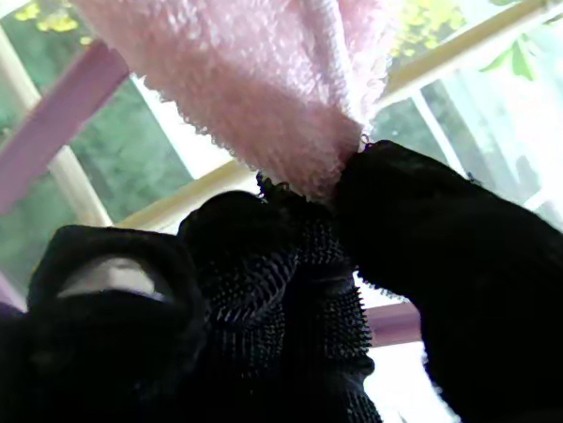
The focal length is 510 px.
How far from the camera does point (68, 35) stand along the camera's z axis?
374 mm

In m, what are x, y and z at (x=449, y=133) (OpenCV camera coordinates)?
(0.155, -0.072, 0.503)

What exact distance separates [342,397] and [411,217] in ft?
0.126

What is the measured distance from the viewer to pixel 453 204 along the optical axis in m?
0.083

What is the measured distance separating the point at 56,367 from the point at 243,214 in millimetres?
43

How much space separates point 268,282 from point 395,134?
41.3 centimetres

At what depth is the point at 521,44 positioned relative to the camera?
0.535 meters

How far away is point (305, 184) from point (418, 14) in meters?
0.432

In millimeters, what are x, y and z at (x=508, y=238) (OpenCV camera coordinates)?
(31, 4, 75)

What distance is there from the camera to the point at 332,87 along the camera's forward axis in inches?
3.98

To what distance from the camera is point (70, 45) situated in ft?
1.230

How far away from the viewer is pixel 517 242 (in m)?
0.074

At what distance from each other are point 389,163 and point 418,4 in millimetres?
438

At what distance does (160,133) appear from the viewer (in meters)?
0.407

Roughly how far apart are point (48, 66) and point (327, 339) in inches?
13.98

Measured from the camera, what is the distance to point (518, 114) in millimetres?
534

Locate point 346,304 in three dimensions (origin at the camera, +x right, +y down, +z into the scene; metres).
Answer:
(0.013, 0.019, 0.108)

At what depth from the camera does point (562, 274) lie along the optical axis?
0.070 metres
